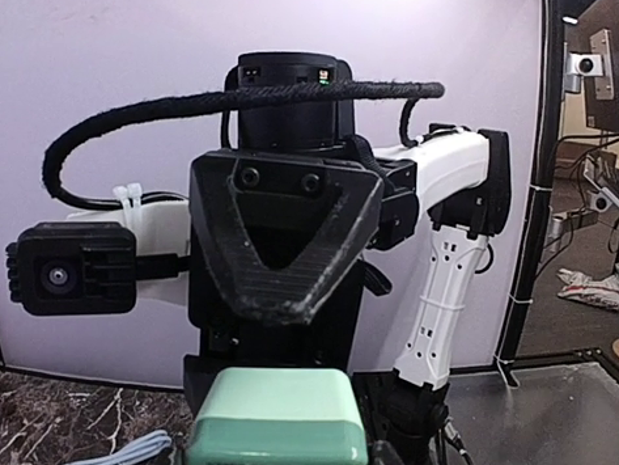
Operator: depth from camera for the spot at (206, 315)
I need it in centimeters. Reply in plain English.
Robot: Approximately 17.7 cm.
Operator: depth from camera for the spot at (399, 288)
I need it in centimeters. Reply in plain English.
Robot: Approximately 75.5 cm.
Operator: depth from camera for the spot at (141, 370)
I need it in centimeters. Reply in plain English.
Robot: Approximately 76.6 cm.
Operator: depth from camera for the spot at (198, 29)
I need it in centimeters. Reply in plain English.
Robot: Approximately 60.7 cm.
